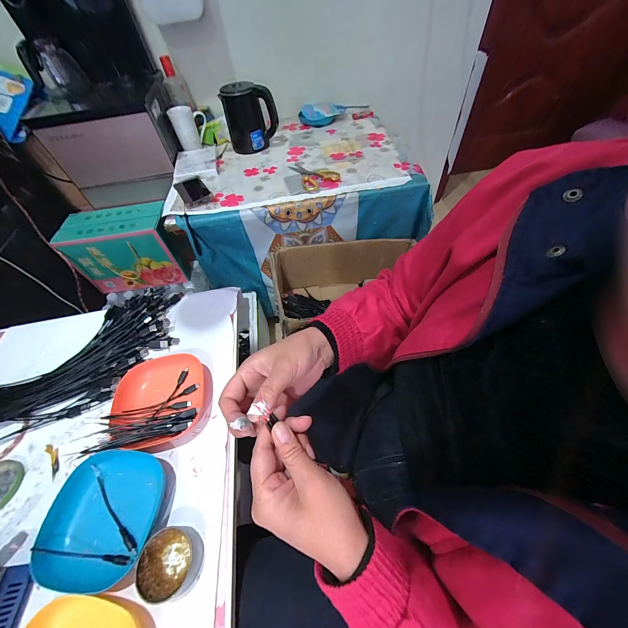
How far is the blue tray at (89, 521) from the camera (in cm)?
35.1
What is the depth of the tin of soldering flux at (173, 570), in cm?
31.7
